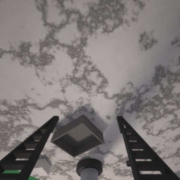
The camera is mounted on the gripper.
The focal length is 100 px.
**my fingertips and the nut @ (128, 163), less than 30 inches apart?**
Yes

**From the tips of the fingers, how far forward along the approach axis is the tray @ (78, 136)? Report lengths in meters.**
0.103 meters

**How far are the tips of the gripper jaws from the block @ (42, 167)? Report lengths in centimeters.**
31.6 centimeters

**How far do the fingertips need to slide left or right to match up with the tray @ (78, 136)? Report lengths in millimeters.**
Left by 43 millimeters

